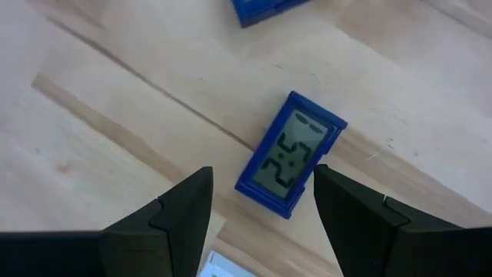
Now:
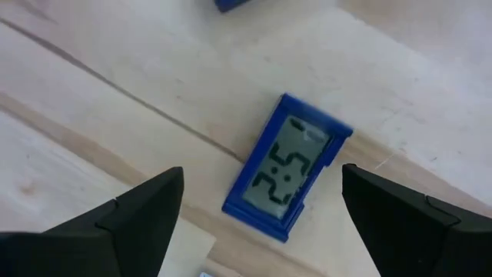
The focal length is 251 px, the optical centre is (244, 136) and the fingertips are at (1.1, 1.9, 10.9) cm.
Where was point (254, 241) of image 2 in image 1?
[260, 221]
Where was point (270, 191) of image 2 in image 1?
[276, 174]
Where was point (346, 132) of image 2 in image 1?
[341, 126]
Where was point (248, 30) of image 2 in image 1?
[263, 43]
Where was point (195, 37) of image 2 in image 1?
[219, 46]
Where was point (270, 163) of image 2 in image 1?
[277, 150]
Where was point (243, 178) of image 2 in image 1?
[253, 163]
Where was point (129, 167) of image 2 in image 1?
[154, 152]
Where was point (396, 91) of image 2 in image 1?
[383, 96]
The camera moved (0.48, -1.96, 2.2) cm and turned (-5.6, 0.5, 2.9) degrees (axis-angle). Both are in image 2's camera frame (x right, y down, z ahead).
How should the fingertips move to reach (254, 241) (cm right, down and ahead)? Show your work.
Match in image 1: (260, 221)
Lens distortion: small
Corrected for the turn = (260, 221) rotated by (5.6, -0.5, -2.9) degrees = (261, 194)
Shift in y = 194 - 241 = -47 px
Pixels from centre = 194 - 136 = 58 px
Depth = (focal length * move down - pixels from centre * move ahead) / shift = (251 * (-1.96) - 58 * 2.2) / (-47) = (-491.96 - 127.6) / (-47) = -619.56 / (-47) = 13.2 cm
Right of the camera = (x - centre x) * depth / focal length = (254 - 244) * 13.2 / 251 = 0.5 cm
Down from the camera = (y - centre y) * depth / focal length = (241 - 136) * 13.2 / 251 = 5.5 cm
Offset = (right, down, depth) - fingertips = (0.5, 5.5, 13.2) - (1.1, 1.9, 10.9) = (-0.6, 3.6, 2.3) cm
Between the fingers? no
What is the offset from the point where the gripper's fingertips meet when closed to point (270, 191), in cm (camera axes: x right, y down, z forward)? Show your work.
Match in image 1: (276, 174)
Lens distortion: small
Corrected for the turn = (276, 174) rotated by (5.6, -0.5, -2.9) degrees = (275, 148)
Shift in y = 148 - 191 = -43 px
Pixels from centre = 148 - 136 = 12 px
Depth = (focal length * move down - pixels from centre * move ahead) / shift = (251 * (-1.96) - 12 * 2.2) / (-43) = (-491.96 - 26.4) / (-43) = -518.36 / (-43) = 12.1 cm
Right of the camera = (x - centre x) * depth / focal length = (270 - 244) * 12.1 / 251 = 1.3 cm
Down from the camera = (y - centre y) * depth / focal length = (191 - 136) * 12.1 / 251 = 2.7 cm
Offset = (right, down, depth) - fingertips = (1.3, 2.7, 12.1) - (1.1, 1.9, 10.9) = (0.2, 0.8, 1.2) cm
Between the fingers? maybe
